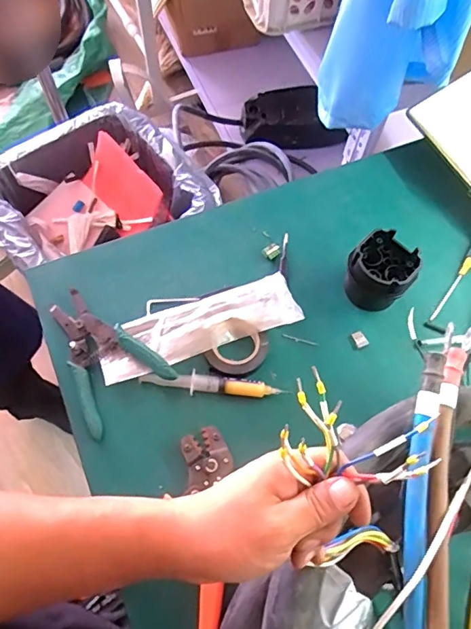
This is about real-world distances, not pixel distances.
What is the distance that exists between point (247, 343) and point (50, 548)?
0.31m

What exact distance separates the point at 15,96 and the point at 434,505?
6.714 ft

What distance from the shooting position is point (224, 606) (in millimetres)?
429

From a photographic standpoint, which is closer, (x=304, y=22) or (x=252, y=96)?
(x=304, y=22)

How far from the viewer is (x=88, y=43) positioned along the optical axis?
193.8 centimetres

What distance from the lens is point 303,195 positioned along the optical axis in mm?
632

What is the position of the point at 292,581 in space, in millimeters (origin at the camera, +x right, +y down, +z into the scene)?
(43, 205, 376)

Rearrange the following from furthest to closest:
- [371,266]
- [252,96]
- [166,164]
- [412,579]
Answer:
[252,96], [166,164], [371,266], [412,579]

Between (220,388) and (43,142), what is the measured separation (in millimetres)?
851

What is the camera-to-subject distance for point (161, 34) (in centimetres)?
206.8

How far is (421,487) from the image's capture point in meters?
0.41

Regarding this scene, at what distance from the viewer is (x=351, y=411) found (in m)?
0.54

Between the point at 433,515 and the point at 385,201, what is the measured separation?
40.4 cm

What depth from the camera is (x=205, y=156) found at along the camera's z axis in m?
1.74

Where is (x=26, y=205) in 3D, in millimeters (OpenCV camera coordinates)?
(-487, -254, 1143)

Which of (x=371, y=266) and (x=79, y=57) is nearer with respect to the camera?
(x=371, y=266)

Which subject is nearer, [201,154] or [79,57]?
[201,154]

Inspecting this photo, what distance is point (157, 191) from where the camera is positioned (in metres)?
1.04

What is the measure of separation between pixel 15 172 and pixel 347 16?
819 mm

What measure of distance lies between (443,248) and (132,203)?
2.277 feet

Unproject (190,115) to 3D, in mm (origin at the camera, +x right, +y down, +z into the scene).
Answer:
(-163, -718, 1767)

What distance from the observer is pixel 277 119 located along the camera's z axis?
1602 millimetres

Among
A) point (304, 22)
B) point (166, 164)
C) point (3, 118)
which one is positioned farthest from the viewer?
point (3, 118)
